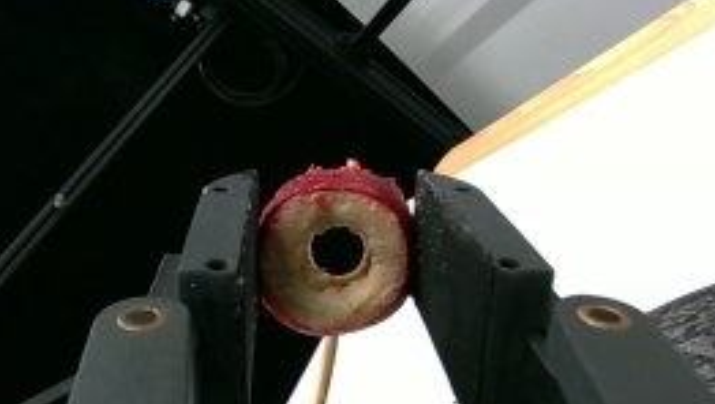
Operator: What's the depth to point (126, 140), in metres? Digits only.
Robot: 1.238
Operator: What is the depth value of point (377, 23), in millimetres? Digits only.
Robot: 1379
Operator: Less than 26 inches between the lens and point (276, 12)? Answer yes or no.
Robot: No
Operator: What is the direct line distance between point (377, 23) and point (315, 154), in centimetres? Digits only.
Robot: 35.4
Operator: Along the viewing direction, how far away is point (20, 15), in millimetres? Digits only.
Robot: 1220
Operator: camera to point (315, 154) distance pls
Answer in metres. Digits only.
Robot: 1.501
